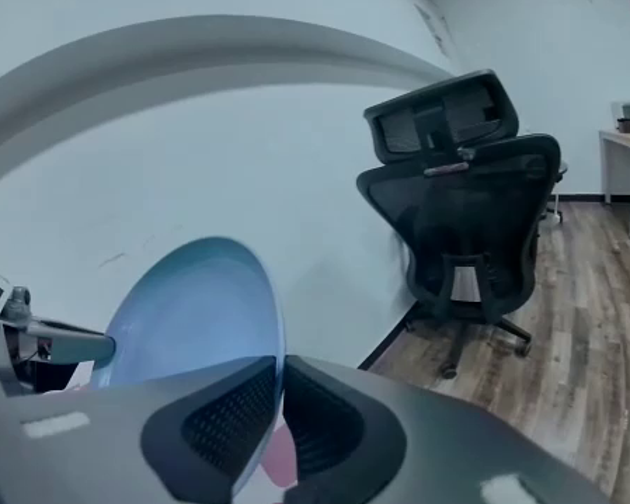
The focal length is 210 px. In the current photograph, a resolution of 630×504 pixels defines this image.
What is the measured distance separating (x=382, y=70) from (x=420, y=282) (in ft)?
3.82

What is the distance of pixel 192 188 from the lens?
0.49 metres

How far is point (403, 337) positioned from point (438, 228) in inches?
28.76

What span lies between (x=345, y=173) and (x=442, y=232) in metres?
0.42

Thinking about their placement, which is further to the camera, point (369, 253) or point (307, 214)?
point (369, 253)

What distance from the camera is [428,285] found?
785 mm

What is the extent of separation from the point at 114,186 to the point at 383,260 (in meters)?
1.04

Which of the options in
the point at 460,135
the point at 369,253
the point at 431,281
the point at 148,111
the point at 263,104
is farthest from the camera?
the point at 369,253

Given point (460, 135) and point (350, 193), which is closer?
point (460, 135)

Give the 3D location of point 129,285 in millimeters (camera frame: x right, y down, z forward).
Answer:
(-457, 86, 402)

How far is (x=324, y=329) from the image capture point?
0.79 m

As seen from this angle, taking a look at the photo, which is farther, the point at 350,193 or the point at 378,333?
the point at 378,333

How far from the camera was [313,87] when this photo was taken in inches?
27.92

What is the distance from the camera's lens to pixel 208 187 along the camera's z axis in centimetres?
51.4

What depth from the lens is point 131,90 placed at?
0.35 metres

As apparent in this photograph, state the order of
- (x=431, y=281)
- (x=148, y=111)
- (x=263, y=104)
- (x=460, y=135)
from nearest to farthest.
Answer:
(x=460, y=135)
(x=148, y=111)
(x=263, y=104)
(x=431, y=281)

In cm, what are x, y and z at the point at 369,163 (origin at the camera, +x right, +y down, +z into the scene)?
(25.0, -39.0, 90.3)

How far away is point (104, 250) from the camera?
362 millimetres

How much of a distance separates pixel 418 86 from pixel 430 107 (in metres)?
1.45

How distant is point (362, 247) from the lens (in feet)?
2.92

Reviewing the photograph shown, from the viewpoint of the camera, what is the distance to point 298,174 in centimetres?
68.5

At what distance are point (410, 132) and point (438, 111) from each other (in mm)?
89

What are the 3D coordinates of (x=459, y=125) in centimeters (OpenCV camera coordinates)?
(27.2, -22.7, 32.5)
